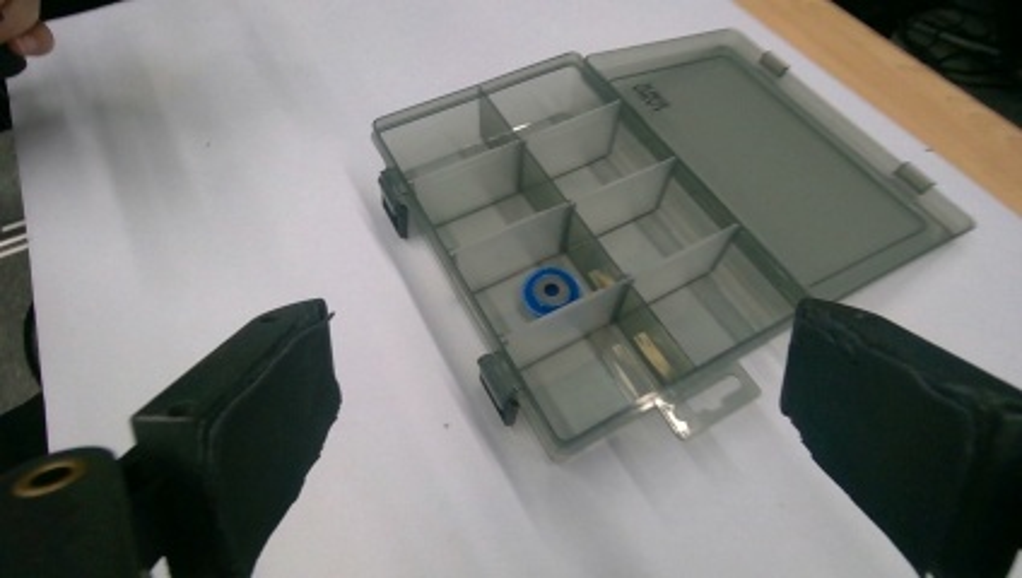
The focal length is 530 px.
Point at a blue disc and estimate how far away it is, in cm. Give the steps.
Location: (550, 290)
Edge pixels: (523, 301), (573, 276)
Size in pixels = √((573 − 523)² + (301 − 276)²) = 56 px
True size ≈ 2.9 cm
Depth = focal length × true size ÷ size in pixels = 530 × 2.9 ÷ 56 = 27.4 cm
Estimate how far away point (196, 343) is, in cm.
25.7
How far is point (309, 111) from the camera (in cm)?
34.0
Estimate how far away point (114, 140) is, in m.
0.325
